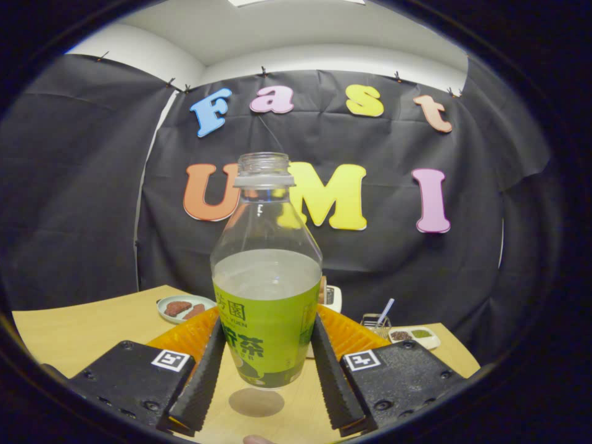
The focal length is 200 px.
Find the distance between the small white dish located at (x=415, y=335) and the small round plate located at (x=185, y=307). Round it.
Around 75 centimeters, point to point.
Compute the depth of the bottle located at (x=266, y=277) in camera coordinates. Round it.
Somewhere near 9 centimeters.
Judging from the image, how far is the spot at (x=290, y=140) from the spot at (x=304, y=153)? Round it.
approx 9 centimeters
